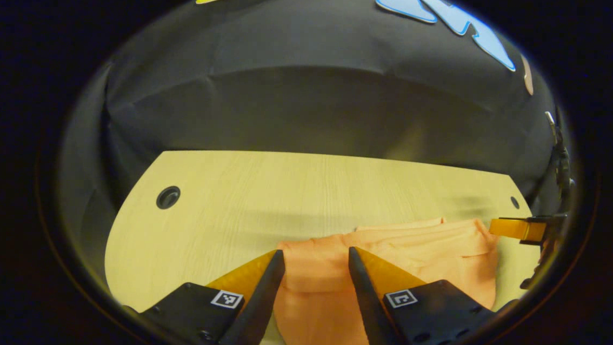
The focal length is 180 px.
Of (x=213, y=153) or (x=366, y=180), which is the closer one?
(x=366, y=180)

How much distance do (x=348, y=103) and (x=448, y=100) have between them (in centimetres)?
22.6

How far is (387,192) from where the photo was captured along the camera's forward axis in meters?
0.277

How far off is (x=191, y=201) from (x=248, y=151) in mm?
172

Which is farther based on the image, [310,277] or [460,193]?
[460,193]

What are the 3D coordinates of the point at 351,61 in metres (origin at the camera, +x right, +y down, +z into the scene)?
(0.071, -0.210, 0.225)

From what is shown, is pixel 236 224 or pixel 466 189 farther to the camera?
pixel 466 189

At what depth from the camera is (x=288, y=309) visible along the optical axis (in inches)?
4.72

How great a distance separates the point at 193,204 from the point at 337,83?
1.101 feet

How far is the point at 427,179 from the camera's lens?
0.993ft

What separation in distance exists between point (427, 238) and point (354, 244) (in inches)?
4.47

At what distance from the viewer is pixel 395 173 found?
0.317m

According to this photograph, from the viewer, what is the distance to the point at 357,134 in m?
0.322

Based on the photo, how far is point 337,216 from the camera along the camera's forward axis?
238 millimetres

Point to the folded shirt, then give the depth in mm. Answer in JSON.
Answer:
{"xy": [398, 249], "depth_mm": 173}

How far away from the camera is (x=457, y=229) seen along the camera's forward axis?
0.612ft

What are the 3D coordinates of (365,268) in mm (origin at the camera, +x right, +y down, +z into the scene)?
(41, 77, 100)

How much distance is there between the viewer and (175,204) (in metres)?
0.241
